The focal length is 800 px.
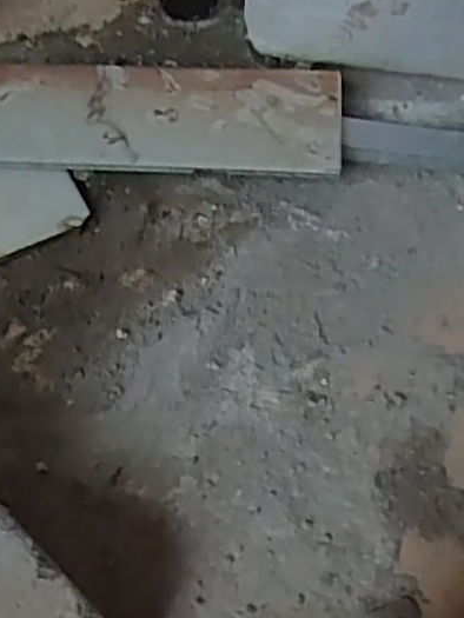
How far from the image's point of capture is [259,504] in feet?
1.501

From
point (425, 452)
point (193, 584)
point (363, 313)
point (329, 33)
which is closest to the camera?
point (193, 584)

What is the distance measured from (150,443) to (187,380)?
4.7 cm

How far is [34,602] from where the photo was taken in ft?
1.181

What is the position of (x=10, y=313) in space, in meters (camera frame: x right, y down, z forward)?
(-0.149, 0.003, 0.527)

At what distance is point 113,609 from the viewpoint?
42.7cm

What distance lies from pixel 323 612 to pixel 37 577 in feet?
0.523

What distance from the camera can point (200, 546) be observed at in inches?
17.50

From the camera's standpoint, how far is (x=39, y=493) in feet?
1.514

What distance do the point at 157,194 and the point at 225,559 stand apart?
0.857ft

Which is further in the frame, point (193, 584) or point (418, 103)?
point (418, 103)

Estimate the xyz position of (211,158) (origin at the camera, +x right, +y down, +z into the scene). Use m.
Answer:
(-0.015, -0.105, 0.566)

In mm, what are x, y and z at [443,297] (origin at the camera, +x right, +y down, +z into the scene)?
(137, -7, 531)

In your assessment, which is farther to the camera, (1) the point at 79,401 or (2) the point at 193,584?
(1) the point at 79,401

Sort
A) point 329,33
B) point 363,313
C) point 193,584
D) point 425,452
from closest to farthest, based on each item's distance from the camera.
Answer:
point 193,584 < point 425,452 < point 363,313 < point 329,33

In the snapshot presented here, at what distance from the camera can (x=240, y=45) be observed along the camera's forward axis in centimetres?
65.5

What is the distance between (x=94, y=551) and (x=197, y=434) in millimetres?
91

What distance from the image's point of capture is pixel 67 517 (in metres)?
0.455

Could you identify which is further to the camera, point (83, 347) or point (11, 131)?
point (11, 131)

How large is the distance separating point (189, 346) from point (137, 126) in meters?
0.172

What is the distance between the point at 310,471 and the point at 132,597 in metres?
0.125

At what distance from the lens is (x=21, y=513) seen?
1.487ft

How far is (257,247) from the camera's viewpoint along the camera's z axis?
547 millimetres
